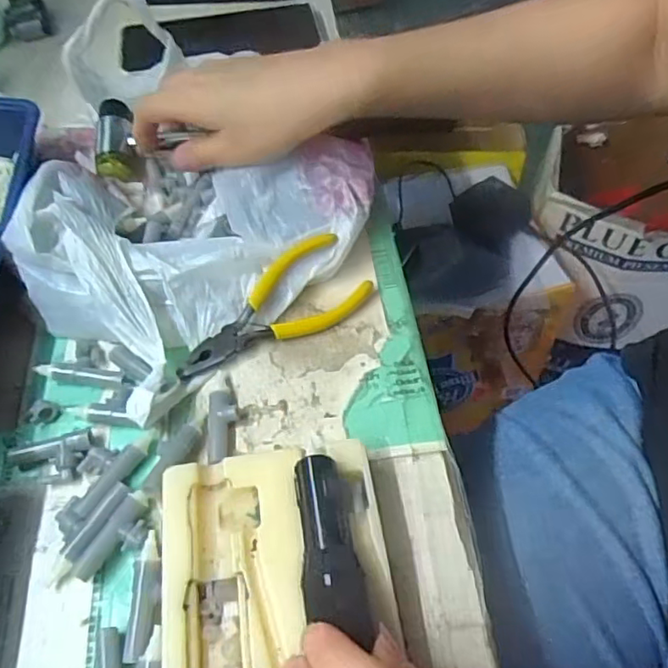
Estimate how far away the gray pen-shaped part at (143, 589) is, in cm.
23.7
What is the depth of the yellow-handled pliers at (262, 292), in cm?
32.1
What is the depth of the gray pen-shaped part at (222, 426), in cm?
28.7
